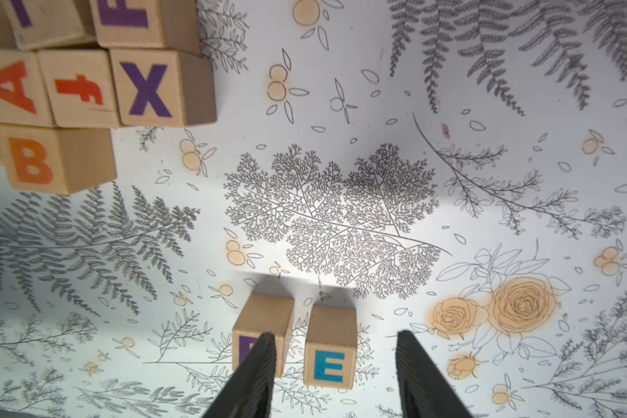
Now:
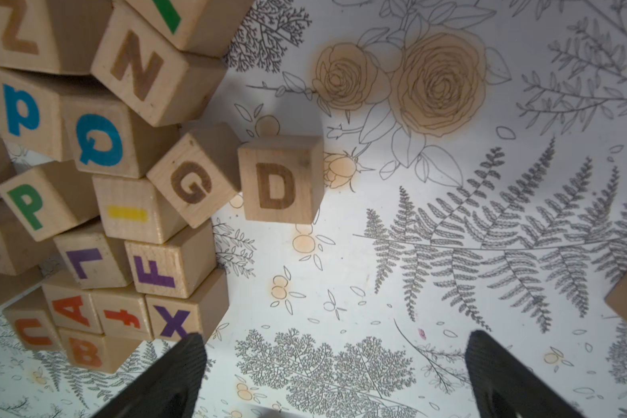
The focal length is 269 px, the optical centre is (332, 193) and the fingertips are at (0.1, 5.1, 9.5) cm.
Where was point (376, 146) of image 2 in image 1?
out of view
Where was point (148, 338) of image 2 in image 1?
[114, 121]
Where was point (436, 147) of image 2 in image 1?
out of view
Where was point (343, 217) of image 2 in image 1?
out of view
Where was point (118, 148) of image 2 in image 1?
out of view
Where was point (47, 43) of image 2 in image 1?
out of view
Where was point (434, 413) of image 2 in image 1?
[460, 249]
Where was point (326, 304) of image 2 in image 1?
[334, 101]
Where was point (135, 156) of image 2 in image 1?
out of view
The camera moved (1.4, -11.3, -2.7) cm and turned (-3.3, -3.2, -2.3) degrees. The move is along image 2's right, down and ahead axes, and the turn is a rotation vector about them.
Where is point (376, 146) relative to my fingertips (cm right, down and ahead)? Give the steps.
Same point in image 1: out of view, so can't triangulate
Depth by eye ~ 12.7 cm
Right of the camera = (x - centre x) * depth / focal length = (376 - 332) * 12.7 / 269 = 2.1 cm
Down from the camera = (y - centre y) * depth / focal length = (146 - 193) * 12.7 / 269 = -2.2 cm
Offset = (right, down, depth) - fingertips = (2.1, -2.2, 12.7) - (0.1, 5.1, 9.5) = (2.0, -7.3, 3.2) cm
Would the fingertips close on that exact spot? no
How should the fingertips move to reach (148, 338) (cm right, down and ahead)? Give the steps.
Same point in image 1: (114, 121)
Lens distortion: small
Without the rotation = (114, 121) rotated by (3.3, 3.2, 2.3) degrees = (138, 99)
Disparity in y = 99 - 338 = -239 px
Pixels from centre = 99 - 193 = -94 px
Depth = (focal length * move down - pixels from centre * move ahead) / disparity = (269 * (-11.3) - (-94) * (-2.7)) / (-239) = (-3039.7 - 253.8) / (-239) = -3293.5 / (-239) = 13.8 cm
Right of the camera ~ -9.5 cm
Down from the camera ~ 7.0 cm
Offset = (right, down, depth) - fingertips = (-9.5, 7.0, 13.8) - (0.1, 5.1, 9.5) = (-9.6, 1.9, 4.3) cm
Would the fingertips close on that exact spot? no
